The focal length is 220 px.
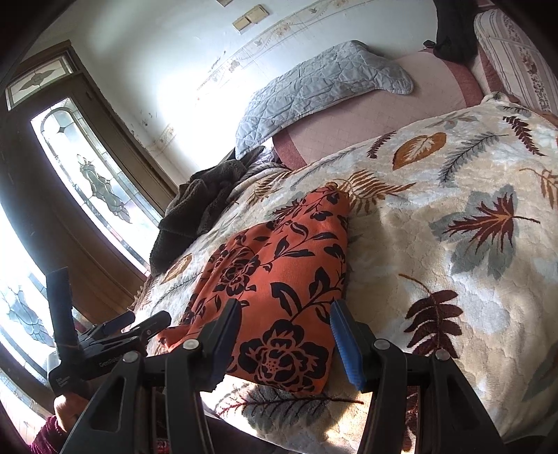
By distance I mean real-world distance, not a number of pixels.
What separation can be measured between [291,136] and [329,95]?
0.696 feet

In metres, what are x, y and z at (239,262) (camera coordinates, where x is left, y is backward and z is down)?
(0.064, -0.311, 0.023)

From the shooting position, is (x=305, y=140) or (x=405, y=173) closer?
(x=405, y=173)

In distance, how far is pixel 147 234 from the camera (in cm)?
111.4

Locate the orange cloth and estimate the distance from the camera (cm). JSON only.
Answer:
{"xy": [279, 290], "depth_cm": 21.2}

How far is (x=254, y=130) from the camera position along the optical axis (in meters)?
0.651

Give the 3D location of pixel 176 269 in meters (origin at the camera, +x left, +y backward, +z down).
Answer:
(0.349, -0.639, 0.075)

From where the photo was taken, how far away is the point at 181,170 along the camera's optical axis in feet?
4.276

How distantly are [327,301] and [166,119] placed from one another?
142.9 centimetres

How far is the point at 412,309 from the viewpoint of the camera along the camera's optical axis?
6.51 inches

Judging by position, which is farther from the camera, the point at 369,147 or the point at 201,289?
the point at 369,147

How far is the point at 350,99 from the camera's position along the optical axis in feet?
1.706

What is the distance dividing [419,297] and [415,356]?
0.120 meters

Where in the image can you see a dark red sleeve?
[44,437]

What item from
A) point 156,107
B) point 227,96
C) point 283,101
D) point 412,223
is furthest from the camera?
point 156,107

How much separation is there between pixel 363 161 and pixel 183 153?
1.192 m

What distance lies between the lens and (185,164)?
1259 millimetres

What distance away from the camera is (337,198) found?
0.971 ft

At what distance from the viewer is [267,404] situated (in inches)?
7.25
